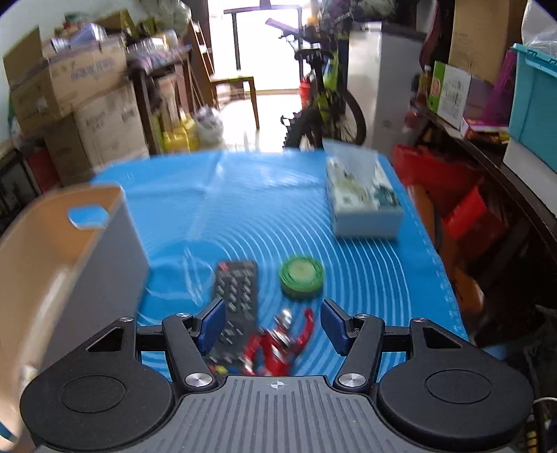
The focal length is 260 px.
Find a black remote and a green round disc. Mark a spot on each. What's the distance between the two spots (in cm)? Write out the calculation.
Black remote: at (237, 296), depth ≈ 25.9 cm
Green round disc: at (302, 276), depth ≈ 27.4 cm
Difference across the image ≈ 7.0 cm
Depth difference = 27.4 - 25.9 = 1.5 cm
Straight-line distance = √(difference across the image² + depth difference²) = √(7.0² + 1.5²) = 7.2 cm
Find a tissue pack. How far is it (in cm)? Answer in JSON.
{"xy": [362, 199], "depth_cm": 30.9}
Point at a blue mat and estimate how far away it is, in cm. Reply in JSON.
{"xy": [244, 202], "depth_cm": 40.1}
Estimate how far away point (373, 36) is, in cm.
97.0
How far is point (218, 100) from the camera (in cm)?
185.5
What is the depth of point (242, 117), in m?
2.05
